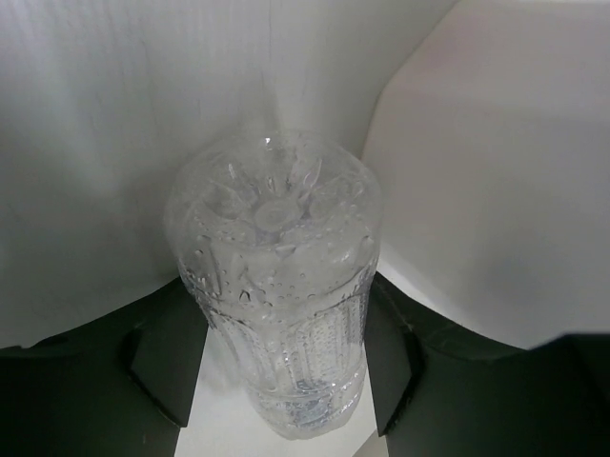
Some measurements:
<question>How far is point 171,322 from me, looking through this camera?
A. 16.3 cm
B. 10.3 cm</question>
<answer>B</answer>
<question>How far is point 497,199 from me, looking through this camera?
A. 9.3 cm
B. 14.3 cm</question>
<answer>B</answer>
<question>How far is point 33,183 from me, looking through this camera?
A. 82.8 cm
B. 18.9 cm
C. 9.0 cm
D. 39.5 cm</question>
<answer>C</answer>
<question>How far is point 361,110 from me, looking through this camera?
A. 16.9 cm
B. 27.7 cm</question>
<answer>A</answer>
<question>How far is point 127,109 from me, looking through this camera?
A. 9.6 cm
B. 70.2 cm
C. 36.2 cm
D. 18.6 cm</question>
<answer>A</answer>
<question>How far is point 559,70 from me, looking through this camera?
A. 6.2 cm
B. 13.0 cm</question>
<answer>B</answer>
